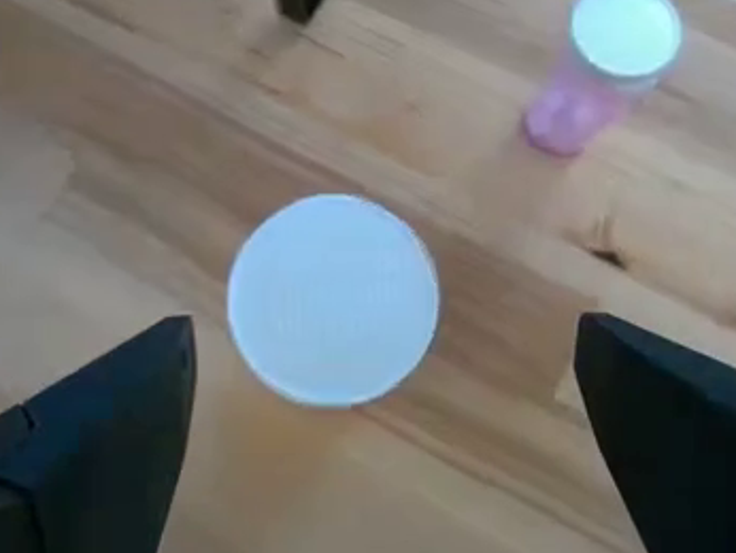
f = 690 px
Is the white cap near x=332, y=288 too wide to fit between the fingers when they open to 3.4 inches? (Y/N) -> N
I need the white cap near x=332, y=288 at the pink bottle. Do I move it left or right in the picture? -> right
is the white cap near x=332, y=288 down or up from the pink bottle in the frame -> down
